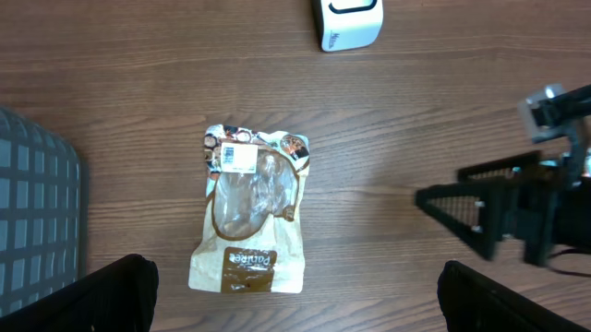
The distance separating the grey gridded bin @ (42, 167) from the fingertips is 0.350 metres.
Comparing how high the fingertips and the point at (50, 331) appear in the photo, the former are higher.
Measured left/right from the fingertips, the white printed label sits 0.081 metres to the left.
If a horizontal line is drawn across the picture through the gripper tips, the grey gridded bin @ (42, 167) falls above it.
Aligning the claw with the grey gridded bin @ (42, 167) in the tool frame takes 0.271 metres to the left and 0.067 metres down.
